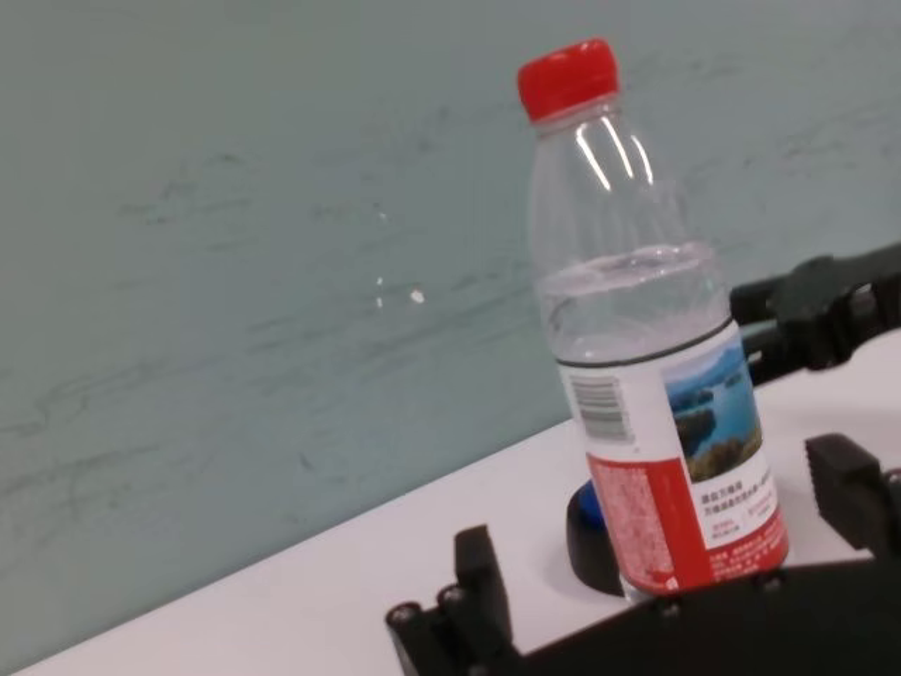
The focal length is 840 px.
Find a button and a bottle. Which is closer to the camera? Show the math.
Button: pixel (589, 530), depth ≈ 39.5 cm
Bottle: pixel (655, 352), depth ≈ 27.6 cm
Depths: 27.6 < 39.5
Closer to the camera: bottle
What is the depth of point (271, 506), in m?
0.54
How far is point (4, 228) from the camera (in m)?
0.47
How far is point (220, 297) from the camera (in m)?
0.52
